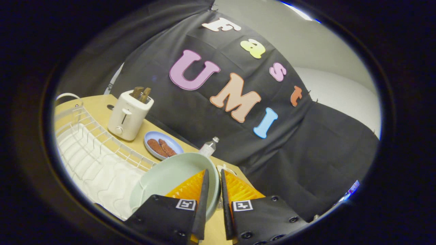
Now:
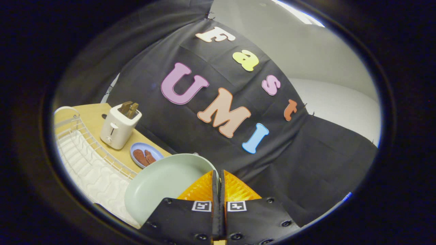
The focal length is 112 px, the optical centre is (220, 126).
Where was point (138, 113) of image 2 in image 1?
[150, 99]
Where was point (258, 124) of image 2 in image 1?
[267, 109]
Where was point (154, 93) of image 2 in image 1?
[163, 80]
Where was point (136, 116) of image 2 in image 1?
[149, 101]
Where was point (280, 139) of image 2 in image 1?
[288, 124]
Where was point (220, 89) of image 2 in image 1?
[231, 74]
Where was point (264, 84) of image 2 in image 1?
[271, 71]
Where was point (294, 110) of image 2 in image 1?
[299, 96]
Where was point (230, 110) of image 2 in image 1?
[241, 94]
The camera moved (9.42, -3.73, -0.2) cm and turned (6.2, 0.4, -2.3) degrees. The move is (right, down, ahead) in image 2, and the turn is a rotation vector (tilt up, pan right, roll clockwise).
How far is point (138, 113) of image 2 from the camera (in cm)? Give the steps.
In image 1: (150, 99)
Lens distortion: too large to triangulate
Estimated depth ≈ 48.6 cm
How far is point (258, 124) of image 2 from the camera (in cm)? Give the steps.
In image 1: (267, 109)
Lens distortion: small
Without the rotation = (267, 109) rotated by (-6.2, -0.4, 2.3) degrees = (266, 123)
Parallax in x = 266 - 258 = 8 px, too small to triangulate
Estimated depth ≈ 99.2 cm
